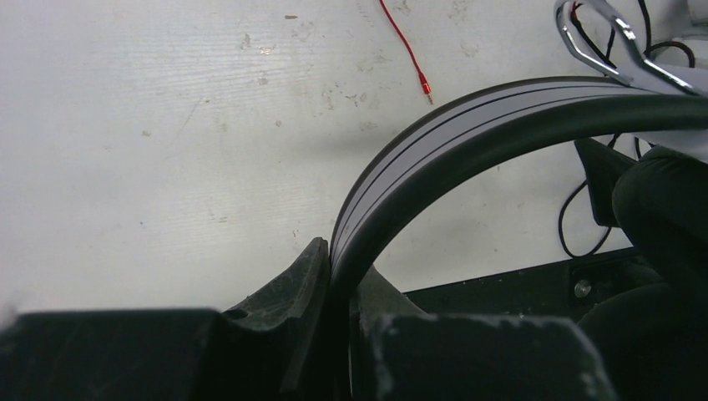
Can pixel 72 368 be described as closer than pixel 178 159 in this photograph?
Yes

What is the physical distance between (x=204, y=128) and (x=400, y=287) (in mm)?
314

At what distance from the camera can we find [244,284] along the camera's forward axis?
1.447 feet

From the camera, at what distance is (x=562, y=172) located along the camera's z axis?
0.496 metres

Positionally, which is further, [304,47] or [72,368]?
[304,47]

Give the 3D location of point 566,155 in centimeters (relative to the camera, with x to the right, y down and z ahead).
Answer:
(29.4, -6.7, 49.1)

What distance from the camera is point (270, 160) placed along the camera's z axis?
1.344 ft

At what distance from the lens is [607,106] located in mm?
75

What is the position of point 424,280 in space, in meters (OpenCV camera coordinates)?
(0.099, 0.103, 0.494)

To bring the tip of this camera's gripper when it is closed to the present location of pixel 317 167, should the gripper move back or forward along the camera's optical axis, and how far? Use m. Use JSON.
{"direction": "forward", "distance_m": 0.274}

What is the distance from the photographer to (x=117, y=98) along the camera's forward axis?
1.184 feet

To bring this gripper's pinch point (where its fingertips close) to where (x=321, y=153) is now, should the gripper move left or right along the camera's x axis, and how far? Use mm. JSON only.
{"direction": "left", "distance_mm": 31}

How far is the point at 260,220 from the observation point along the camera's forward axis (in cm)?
42.5

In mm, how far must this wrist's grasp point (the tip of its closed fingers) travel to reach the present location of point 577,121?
97

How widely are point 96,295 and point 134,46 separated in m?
0.276

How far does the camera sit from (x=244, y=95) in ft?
1.265

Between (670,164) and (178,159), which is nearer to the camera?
(670,164)

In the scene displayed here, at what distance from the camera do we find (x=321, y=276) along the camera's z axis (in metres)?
0.101

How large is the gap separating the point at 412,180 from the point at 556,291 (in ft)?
1.862

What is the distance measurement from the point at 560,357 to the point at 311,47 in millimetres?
405

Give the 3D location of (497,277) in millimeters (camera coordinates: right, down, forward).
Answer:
(208, 104, 517)

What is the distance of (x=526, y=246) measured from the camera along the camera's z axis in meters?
0.516

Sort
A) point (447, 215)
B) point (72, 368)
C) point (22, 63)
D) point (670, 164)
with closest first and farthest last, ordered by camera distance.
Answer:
point (72, 368), point (670, 164), point (22, 63), point (447, 215)

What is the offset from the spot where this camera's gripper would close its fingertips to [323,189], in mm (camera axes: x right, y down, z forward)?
(-29, -36, 282)

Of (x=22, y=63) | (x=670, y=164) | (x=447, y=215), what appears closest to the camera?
(x=670, y=164)

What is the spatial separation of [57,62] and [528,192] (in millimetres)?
558

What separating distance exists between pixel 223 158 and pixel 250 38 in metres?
0.129
